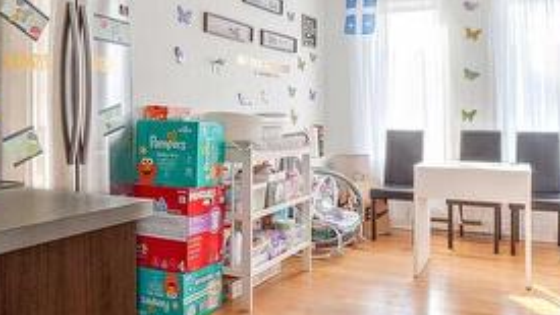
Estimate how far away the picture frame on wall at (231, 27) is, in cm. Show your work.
Edge pixels: (203, 21), (253, 36)
Actual span ≈ 40.2 cm
Span in pixels = √((253 − 203)² + (36 − 21)²) = 52 px
Focal length ≈ 480 px
Distance from the camera = focal length × actual span ÷ span in pixels = 480 × 40.2 ÷ 52 = 371.1 cm
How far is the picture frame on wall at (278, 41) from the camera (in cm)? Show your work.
Edge pixels: (259, 37), (297, 46)
Actual span ≈ 35.5 cm
Span in pixels = √((297 − 259)² + (46 − 37)²) = 39 px
Distance from the camera = focal length × actual span ÷ span in pixels = 480 × 35.5 ÷ 39 = 436.9 cm
